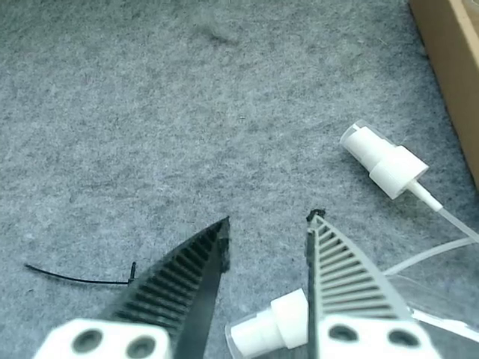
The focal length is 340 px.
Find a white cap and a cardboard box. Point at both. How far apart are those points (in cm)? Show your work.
White cap: pixel (394, 168), depth ≈ 16.4 cm
Cardboard box: pixel (447, 22), depth ≈ 16.6 cm
Offset across the image ≈ 7.7 cm
Depth offset = 16.6 - 16.4 = 0.2 cm
Straight-line distance = √(offset across the image² + depth offset²) = √(7.7² + 0.2²) = 7.7 cm
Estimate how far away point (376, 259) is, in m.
0.170
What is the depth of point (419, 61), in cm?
19.9
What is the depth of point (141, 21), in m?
0.256
